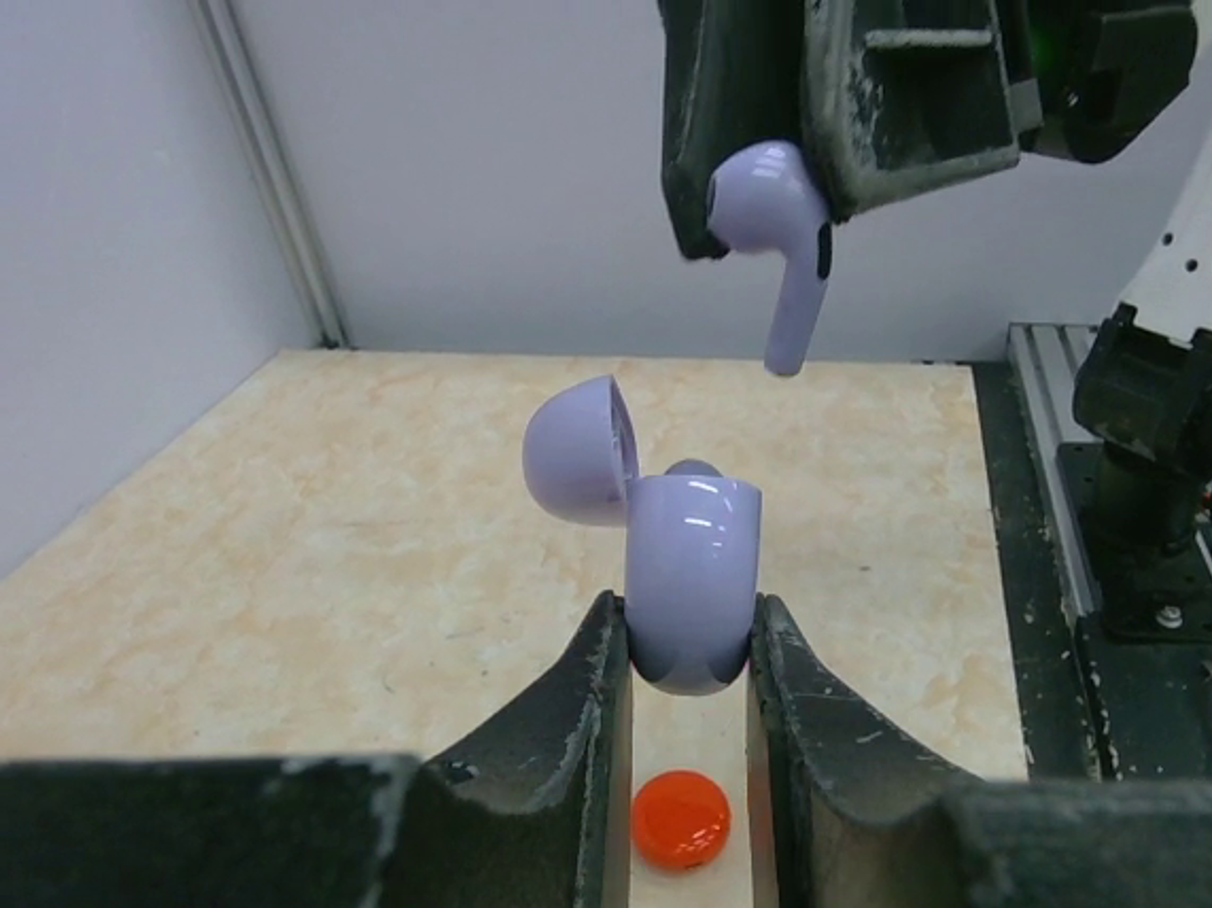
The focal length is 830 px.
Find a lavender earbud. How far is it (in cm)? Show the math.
Pixel: (767, 206)
Edges: (740, 150), (814, 329)
Apparent size = √((814 − 740)² + (329 − 150)²) = 194 px
Physical size ≈ 2.7 cm
Depth = focal length × physical size / apparent size = 830 × 2.7 / 194 = 11.6 cm
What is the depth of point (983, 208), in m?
0.74
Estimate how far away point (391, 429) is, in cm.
73.0
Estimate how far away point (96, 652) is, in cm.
53.3
